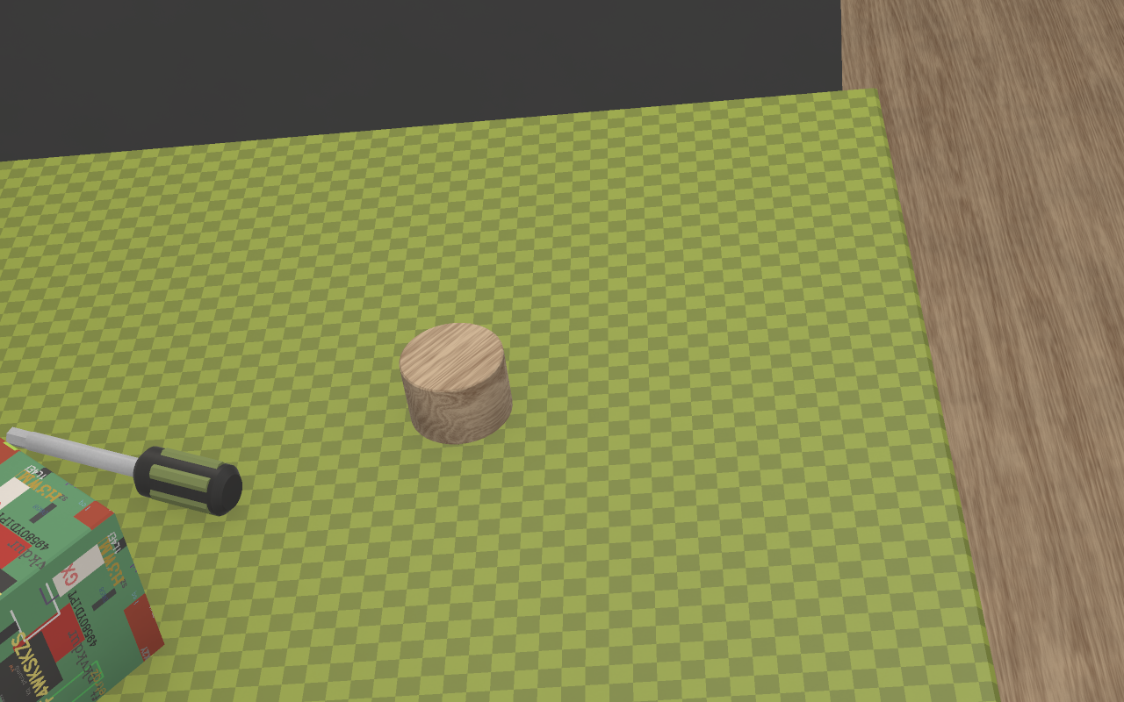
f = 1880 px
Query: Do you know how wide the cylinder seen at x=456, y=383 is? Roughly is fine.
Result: I'd say 4 cm.
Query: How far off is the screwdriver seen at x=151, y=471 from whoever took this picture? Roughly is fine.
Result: Somewhere near 71 cm.
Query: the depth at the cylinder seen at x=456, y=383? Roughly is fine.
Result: The depth is 72 cm.
